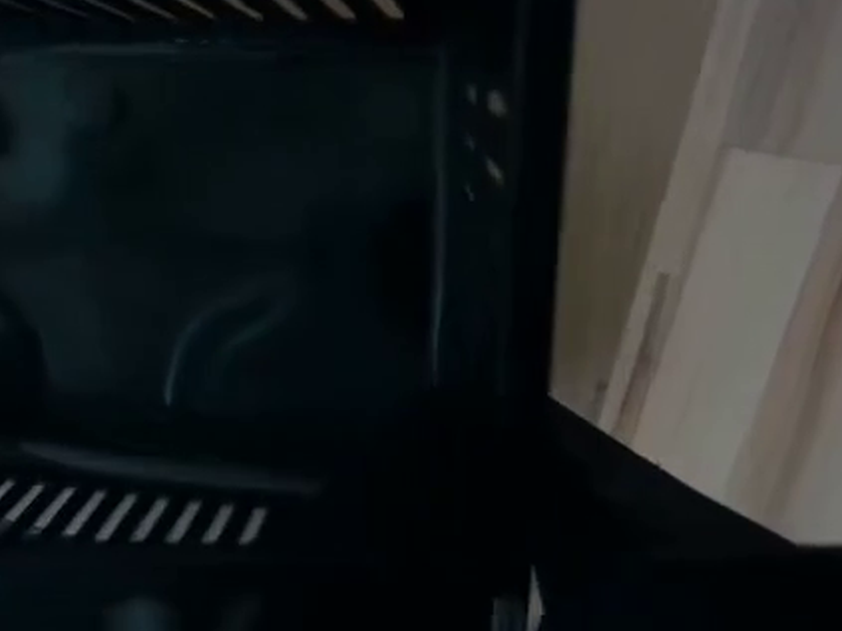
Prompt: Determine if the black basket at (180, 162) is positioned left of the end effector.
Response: yes

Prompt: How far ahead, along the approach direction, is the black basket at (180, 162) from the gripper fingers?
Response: ~14.4 centimeters

